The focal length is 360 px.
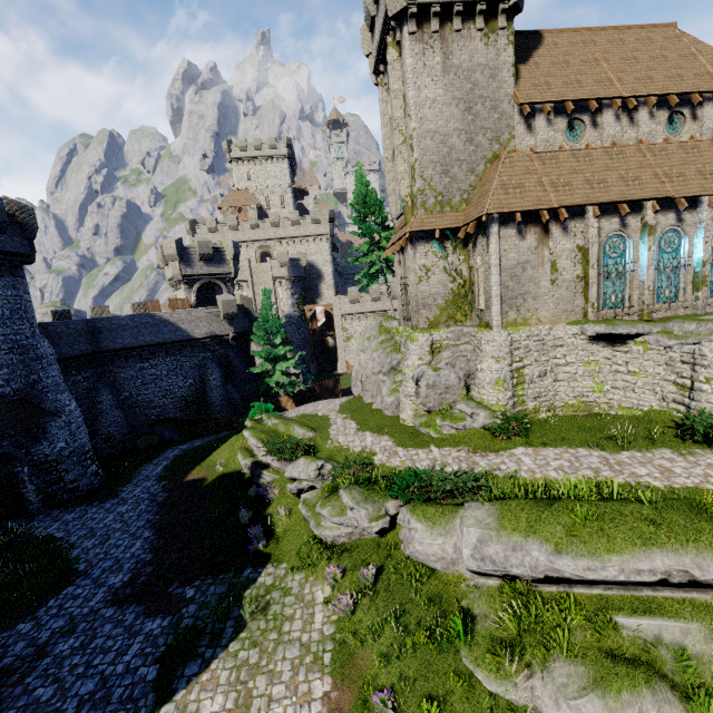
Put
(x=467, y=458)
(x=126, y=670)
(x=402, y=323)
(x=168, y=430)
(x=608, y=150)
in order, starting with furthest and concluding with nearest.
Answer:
(x=168, y=430)
(x=402, y=323)
(x=608, y=150)
(x=467, y=458)
(x=126, y=670)

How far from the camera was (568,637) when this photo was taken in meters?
8.44

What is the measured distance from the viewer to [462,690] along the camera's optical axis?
8.41 m

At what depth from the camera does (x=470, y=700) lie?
27.0 ft

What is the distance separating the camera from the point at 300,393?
103 feet

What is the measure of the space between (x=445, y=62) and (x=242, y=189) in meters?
52.4

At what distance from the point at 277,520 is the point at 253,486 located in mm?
3257

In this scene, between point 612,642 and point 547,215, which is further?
point 547,215

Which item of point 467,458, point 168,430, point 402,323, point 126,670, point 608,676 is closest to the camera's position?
point 608,676

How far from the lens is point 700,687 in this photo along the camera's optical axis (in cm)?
701

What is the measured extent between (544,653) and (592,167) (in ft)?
67.8

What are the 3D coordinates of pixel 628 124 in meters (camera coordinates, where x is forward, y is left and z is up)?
(20.11, -15.36, 13.10)

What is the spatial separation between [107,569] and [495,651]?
49.0 ft

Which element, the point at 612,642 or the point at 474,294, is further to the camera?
the point at 474,294

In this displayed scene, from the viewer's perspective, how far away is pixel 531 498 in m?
11.0

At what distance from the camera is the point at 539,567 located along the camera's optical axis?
891cm

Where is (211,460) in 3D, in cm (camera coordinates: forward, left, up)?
(2383, 972, -696)

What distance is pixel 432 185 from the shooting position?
1975cm

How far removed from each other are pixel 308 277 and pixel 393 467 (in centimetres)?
4337

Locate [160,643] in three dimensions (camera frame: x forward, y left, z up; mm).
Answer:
(10734, 5887, -8638)

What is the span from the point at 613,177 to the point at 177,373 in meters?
33.2

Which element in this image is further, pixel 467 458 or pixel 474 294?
pixel 474 294

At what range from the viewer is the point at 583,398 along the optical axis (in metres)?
17.6
